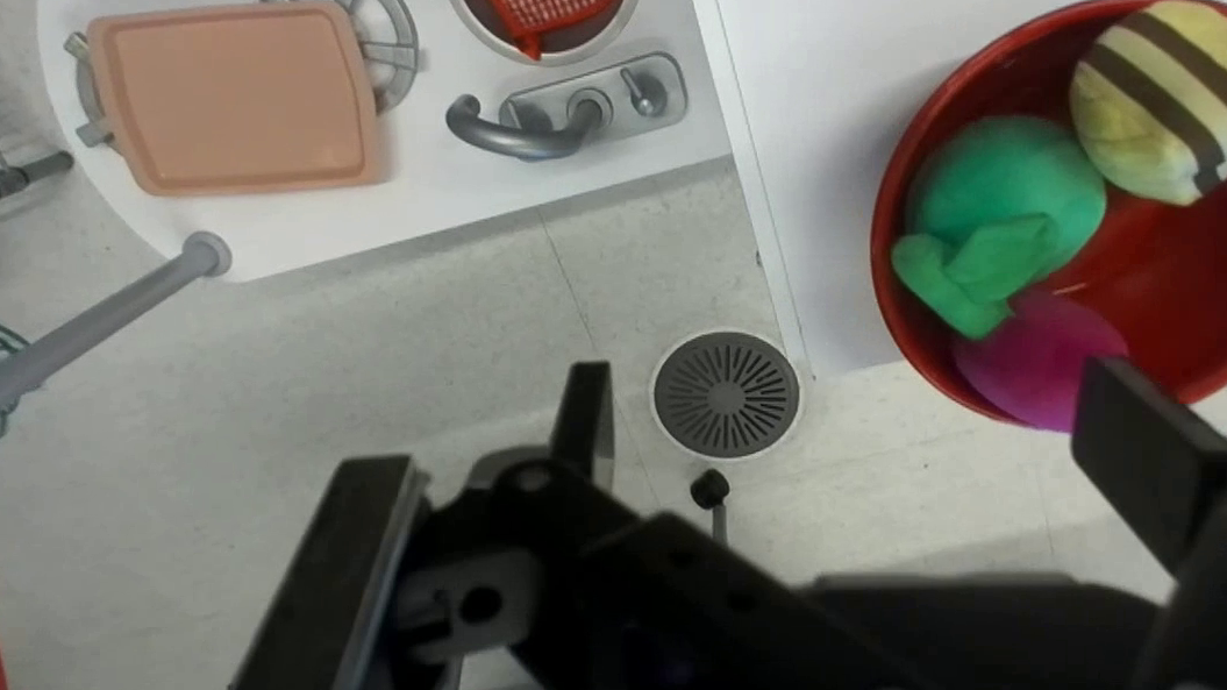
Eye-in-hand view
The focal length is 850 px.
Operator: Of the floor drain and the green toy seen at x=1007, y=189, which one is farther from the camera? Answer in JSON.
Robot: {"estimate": "floor drain"}
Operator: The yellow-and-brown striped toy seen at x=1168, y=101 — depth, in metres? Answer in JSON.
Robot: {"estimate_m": 0.243}
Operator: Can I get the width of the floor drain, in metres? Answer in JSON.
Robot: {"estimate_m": 0.231}
